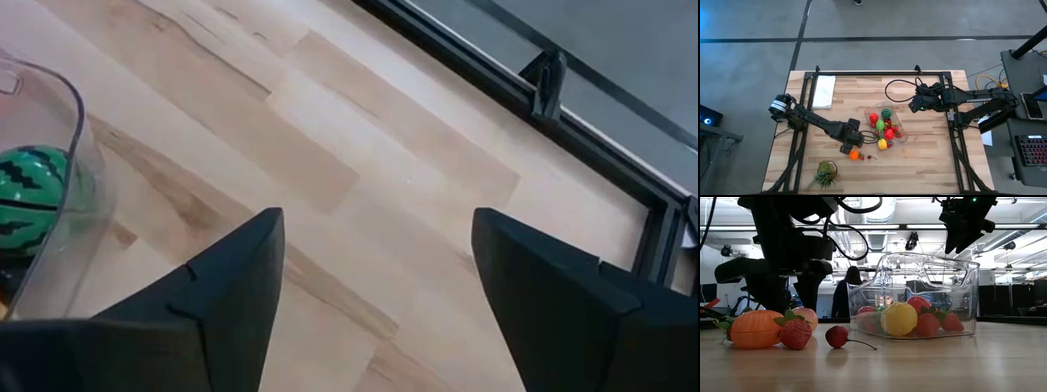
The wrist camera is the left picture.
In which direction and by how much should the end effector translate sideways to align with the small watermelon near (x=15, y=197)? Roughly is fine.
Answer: 7 inches left
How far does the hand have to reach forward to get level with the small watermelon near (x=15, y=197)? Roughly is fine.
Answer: roughly 4 inches
